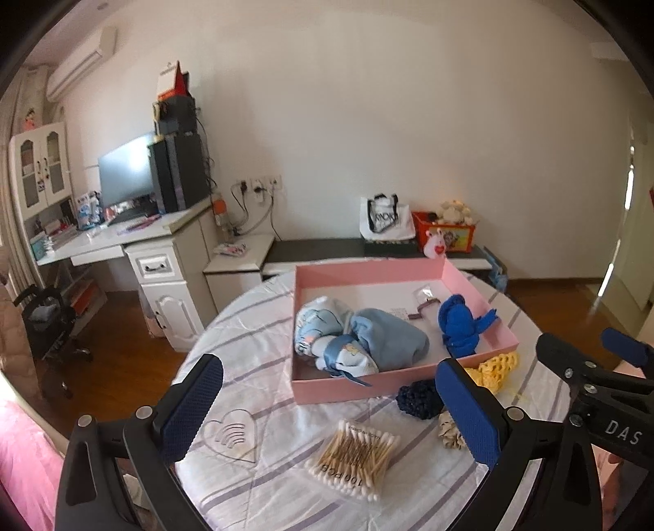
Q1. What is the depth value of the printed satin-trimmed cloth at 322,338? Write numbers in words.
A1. Twelve inches.

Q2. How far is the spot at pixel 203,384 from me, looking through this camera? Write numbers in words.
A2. Three inches.

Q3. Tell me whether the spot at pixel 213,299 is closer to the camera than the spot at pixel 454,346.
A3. No.

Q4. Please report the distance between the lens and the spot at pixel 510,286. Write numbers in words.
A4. Sixty-four inches.

